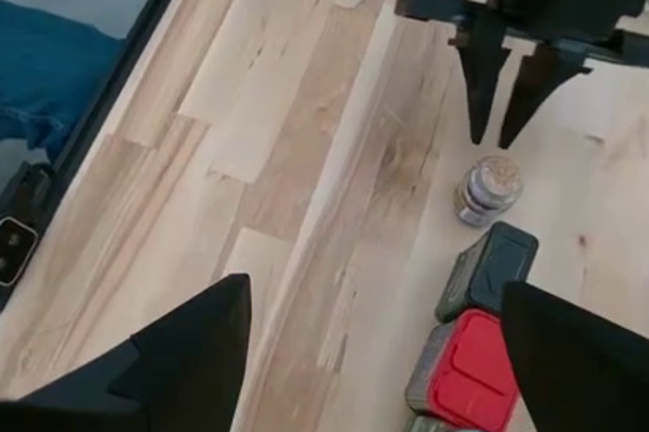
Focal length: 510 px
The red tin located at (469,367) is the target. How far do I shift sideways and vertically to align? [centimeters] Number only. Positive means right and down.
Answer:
(6.8, 13.0)
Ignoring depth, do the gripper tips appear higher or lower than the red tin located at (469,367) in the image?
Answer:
higher
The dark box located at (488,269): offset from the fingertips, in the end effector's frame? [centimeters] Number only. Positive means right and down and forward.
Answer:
(8.5, 8.7, 18.6)
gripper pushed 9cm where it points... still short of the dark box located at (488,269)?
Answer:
yes
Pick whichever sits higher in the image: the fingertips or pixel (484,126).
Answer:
pixel (484,126)
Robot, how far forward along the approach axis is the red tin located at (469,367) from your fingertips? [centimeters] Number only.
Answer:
14.8
